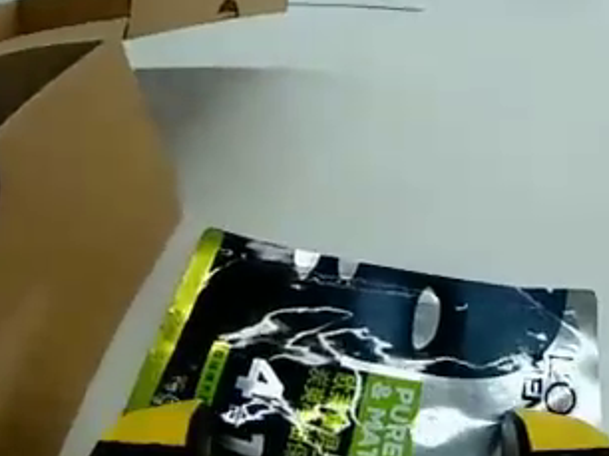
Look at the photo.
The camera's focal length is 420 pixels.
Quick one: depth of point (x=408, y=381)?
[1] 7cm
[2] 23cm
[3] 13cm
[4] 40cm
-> [3] 13cm
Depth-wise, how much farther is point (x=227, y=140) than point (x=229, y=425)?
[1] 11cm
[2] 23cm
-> [1] 11cm
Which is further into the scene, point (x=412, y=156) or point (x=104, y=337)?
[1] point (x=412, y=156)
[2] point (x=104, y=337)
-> [1] point (x=412, y=156)
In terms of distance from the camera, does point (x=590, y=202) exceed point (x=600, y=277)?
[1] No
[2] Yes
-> [2] Yes
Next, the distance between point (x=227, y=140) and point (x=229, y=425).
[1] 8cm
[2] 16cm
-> [2] 16cm
